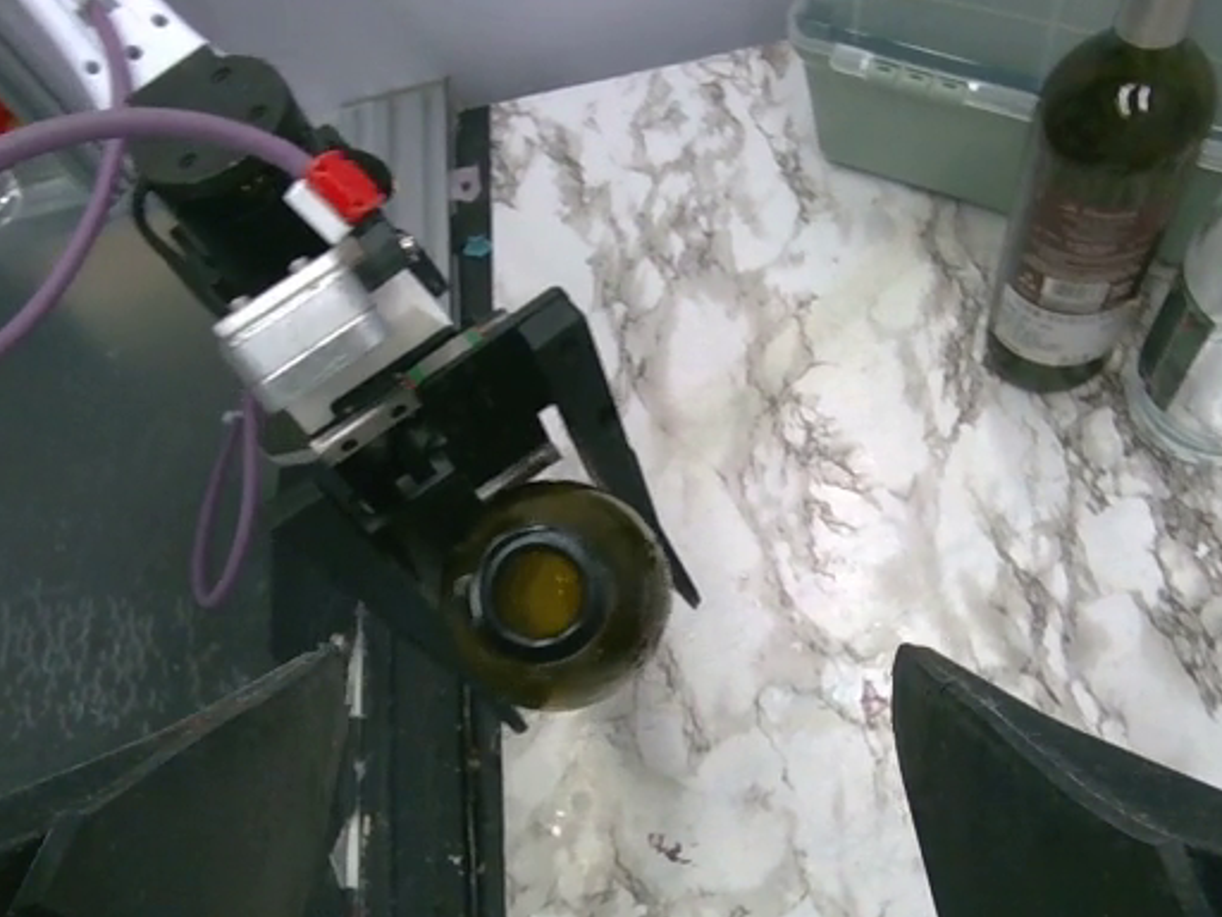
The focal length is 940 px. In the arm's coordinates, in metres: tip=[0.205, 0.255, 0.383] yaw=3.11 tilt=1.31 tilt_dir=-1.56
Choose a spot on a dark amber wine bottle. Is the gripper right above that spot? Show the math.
Dark amber wine bottle: pixel (1130, 101)
Going straight down, the gripper lands at: (759, 885)
Gap right in the picture ≈ 0.182 m
Gap up in the picture ≈ 0.280 m
Picture right, in the arm's axes = (cos(yaw), sin(yaw)) = (cos(3.11), sin(3.11)) = (-1.000, 0.032)
Picture up, in the arm's axes = (-sin(yaw), cos(yaw)) = (-0.032, -1.000)
Move = gap right × picture right + gap up × picture up = 0.182 × (-1.000, 0.032) + 0.280 × (-0.032, -1.000) = (-0.191, -0.274) m
Goal = tip + move = (0.205, 0.255) + (-0.191, -0.274) = (0.014, -0.019) m
Distance to move = √((-0.191)² + (-0.274)²) = 0.334 m
Lined up (within 0.02 m)? 0.334 ≥ 0.02, so no
